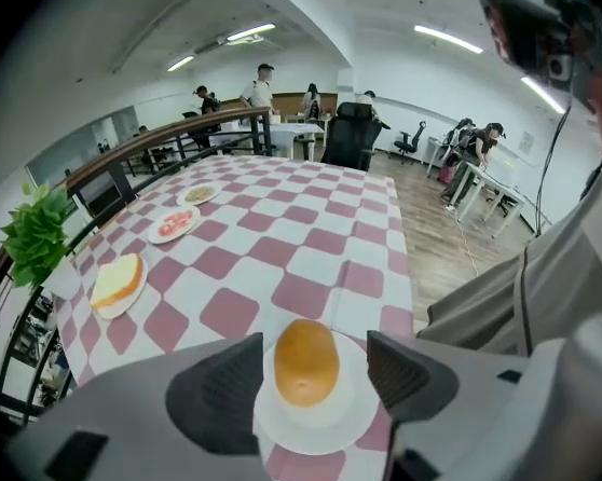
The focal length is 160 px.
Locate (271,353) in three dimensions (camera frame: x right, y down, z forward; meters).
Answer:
(-0.041, 0.145, 0.182)

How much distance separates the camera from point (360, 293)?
0.25 m

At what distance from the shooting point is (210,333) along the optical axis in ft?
0.66

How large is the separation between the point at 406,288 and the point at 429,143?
511.3 cm

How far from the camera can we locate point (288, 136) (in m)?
1.59

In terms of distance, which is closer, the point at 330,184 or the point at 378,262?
the point at 378,262

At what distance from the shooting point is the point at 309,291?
25.6 centimetres

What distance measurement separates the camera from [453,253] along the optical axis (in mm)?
1288

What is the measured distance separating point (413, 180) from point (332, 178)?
120.22 inches

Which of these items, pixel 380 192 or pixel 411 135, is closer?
pixel 380 192

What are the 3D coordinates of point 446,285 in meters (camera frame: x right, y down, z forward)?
(1.216, 0.358, 1.035)

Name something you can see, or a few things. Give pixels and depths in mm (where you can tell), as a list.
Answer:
- pink-checked table (290, 235): 356 mm
- golden bun (306, 361): 133 mm
- bread slice (118, 280)
- white plate (316, 435)
- green plant (38, 235)

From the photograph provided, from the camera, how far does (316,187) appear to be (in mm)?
529

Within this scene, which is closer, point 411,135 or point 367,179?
point 367,179

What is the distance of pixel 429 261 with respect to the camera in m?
1.23

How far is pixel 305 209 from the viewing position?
429 millimetres

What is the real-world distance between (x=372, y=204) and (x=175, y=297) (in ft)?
1.75

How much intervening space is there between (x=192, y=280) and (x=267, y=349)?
0.19 meters
